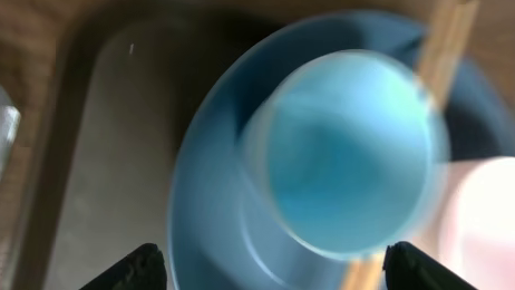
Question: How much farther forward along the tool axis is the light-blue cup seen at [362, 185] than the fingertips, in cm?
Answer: 7.3

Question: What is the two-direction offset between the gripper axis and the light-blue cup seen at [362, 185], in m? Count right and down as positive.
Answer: [+0.044, +0.025]

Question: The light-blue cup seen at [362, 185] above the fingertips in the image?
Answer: yes

